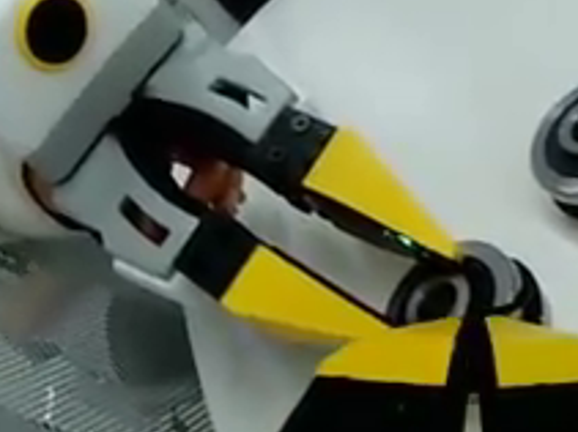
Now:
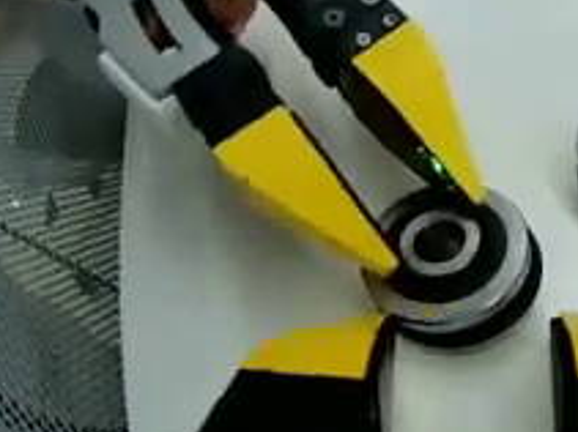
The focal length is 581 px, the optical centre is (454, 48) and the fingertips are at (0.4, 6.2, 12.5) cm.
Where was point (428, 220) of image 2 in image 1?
[424, 290]
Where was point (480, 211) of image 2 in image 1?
[463, 264]
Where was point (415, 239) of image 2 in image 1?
[417, 311]
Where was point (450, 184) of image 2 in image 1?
[424, 252]
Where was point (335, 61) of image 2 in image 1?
[295, 189]
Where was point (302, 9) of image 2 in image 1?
[252, 158]
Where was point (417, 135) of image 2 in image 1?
[379, 222]
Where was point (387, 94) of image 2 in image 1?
[341, 199]
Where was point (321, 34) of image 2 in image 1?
[273, 171]
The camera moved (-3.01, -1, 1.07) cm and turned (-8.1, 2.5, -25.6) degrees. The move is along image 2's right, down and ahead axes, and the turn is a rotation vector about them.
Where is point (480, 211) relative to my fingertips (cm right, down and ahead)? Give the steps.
In image 1: (463, 264)
Lens distortion: small
With the camera's turn undone = (463, 264) rotated by (8.1, -2.5, 25.6) degrees = (365, 156)
Disparity in x = 365 - 480 = -115 px
Pixels from centre = 365 - 454 = -89 px
Depth = (focal length × move right - pixels from centre × move ahead) / disparity = (581 × (-3.01) - (-89) × 1.07) / (-115) = (-1748.81 - (-95.23)) / (-115) = -1653.58 / (-115) = 14.4 cm
Right of the camera = (x - centre x) × depth / focal length = (480 - 454) × 14.4 / 581 = 0.6 cm
Down from the camera = (y - centre y) × depth / focal length = (211 - 48) × 14.4 / 581 = 4.0 cm
Offset = (right, down, depth) - fingertips = (0.6, 4.0, 14.4) - (0.4, 6.2, 12.5) = (0.2, -2.2, 1.9) cm
Would the fingertips close on that exact spot? no
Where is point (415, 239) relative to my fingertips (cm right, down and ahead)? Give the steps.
In image 1: (417, 311)
Lens distortion: too large to triangulate
Depth ≈ 13.3 cm
Right of the camera = (x - centre x) × depth / focal length = (415 - 454) × 13.3 / 581 = -0.9 cm
Down from the camera = (y - centre y) × depth / focal length = (239 - 48) × 13.3 / 581 = 4.4 cm
Offset = (right, down, depth) - fingertips = (-0.9, 4.4, 13.3) - (0.4, 6.2, 12.5) = (-1.3, -1.8, 0.8) cm
Would the fingertips close on that exact spot? maybe
